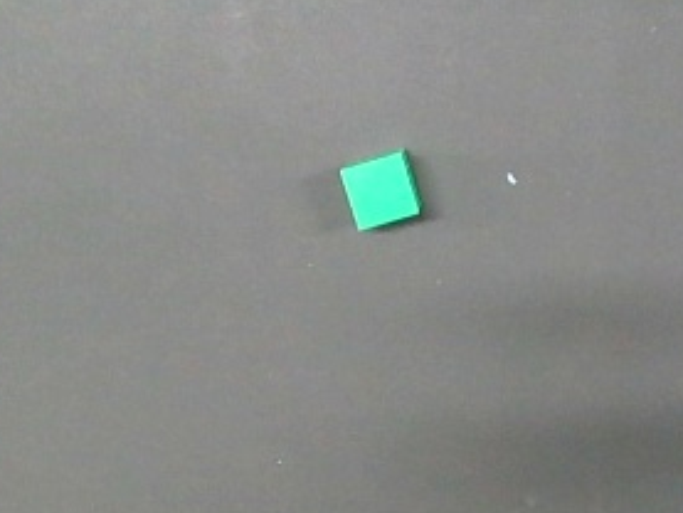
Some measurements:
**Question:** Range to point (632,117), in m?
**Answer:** 0.533 m

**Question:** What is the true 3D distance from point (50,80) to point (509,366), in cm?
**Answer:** 31.1 cm

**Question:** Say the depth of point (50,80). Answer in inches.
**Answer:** 22.3 in

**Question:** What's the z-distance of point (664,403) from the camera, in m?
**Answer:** 0.559 m

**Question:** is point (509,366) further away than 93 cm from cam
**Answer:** no

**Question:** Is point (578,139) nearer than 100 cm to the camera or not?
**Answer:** yes

